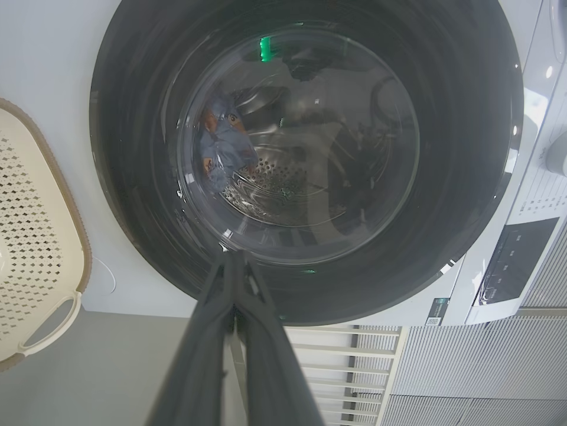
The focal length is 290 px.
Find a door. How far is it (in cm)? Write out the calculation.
Position in the image: (456, 236)
Edge pixels: (95, 163), (505, 163)
Apparent span = 505 - 95 = 410 px
Actual span ≈ 44.1 cm
Distance from the camera = focal length × actual span / apparent span = 290 × 44.1 / 410 = 31.2 cm
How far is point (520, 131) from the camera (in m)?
0.27
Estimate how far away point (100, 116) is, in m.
0.32
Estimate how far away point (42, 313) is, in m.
0.38
